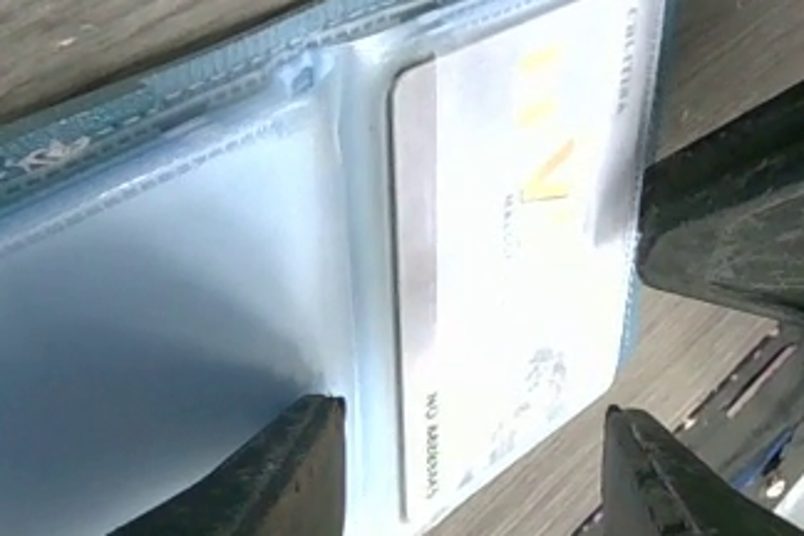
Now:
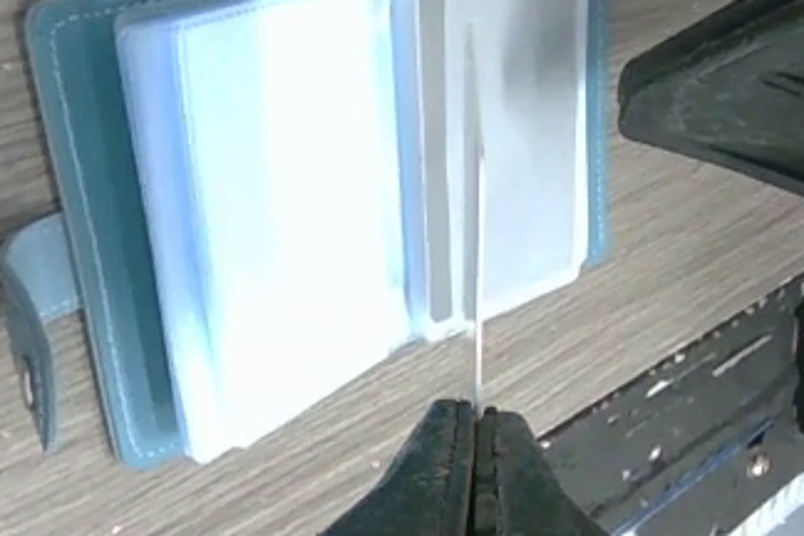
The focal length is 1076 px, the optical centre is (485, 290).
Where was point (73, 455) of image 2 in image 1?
out of view
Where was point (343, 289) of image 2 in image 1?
out of view
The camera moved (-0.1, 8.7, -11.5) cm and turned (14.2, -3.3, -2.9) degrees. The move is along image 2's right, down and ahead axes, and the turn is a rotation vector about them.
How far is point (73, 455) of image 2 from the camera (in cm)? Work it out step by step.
In image 1: out of view, so can't triangulate
Depth ≈ 23.1 cm
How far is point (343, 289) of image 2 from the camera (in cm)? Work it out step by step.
In image 1: out of view, so can't triangulate
Depth ≈ 25.3 cm
